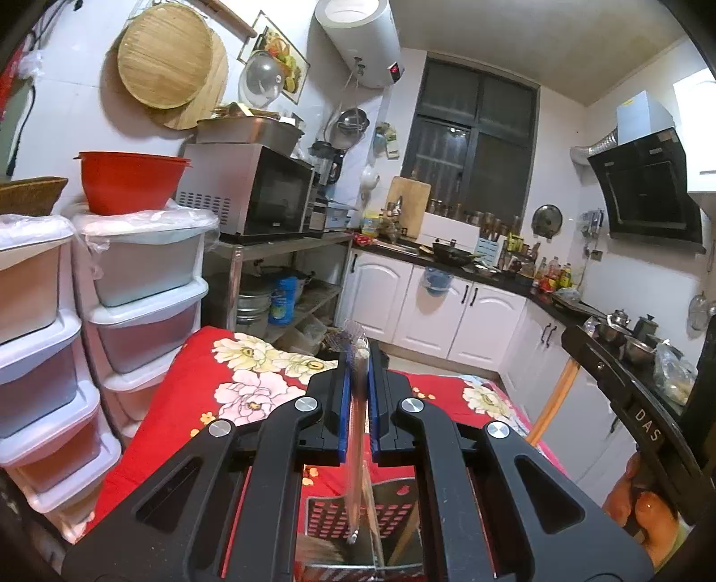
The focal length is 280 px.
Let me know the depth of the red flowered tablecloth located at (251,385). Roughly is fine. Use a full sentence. The red flowered tablecloth located at (251,385) appears at a camera distance of 47 cm.
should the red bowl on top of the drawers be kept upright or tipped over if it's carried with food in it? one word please upright
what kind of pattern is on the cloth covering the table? it has large pale flowers printed on a red background.
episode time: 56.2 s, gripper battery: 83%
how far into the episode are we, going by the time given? the episode time is 56.2 s.
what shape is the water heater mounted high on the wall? it's shaped like a rounded cylinder.
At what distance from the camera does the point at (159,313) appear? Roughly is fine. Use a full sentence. The point at (159,313) sits 46 cm from the camera.
